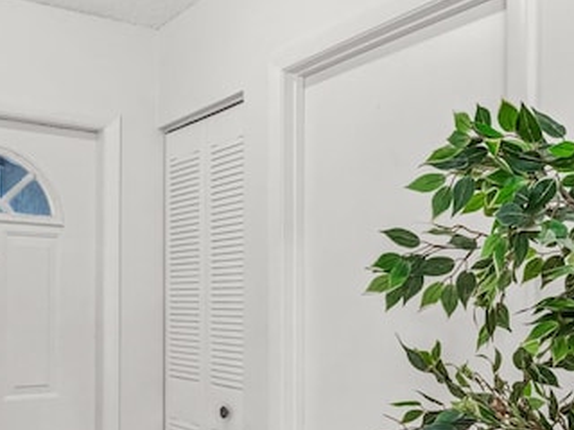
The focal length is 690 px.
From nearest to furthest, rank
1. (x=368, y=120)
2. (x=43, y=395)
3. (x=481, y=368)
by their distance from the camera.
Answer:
(x=481, y=368) < (x=368, y=120) < (x=43, y=395)

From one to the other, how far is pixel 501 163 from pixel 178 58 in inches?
79.2

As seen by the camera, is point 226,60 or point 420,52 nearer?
point 420,52

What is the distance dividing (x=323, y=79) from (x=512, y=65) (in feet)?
2.23

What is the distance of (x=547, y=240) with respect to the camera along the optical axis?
33.9 inches

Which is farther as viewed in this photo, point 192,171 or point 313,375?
point 192,171

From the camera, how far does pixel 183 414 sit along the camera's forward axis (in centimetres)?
262

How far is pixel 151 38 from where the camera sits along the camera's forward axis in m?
2.87

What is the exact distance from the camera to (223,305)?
2.45 m

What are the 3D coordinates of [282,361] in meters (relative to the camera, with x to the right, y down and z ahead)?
(-0.02, 0.45, 2.12)

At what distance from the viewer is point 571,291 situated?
0.89 meters

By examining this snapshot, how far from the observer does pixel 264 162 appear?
7.43ft

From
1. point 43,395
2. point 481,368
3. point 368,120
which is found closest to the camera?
point 481,368

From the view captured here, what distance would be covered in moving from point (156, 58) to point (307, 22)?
0.92 m

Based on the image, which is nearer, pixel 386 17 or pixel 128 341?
pixel 386 17

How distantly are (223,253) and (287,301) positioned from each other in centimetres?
42

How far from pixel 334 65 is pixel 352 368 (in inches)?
34.7

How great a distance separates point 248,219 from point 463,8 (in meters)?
0.90

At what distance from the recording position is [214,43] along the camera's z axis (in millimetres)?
2557

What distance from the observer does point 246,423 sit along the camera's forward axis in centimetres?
224

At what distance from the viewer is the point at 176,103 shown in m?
2.73

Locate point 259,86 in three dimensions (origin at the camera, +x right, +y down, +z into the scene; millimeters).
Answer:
(-99, -410, 2326)

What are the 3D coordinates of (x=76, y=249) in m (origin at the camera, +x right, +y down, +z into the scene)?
(-0.82, 0.13, 2.62)
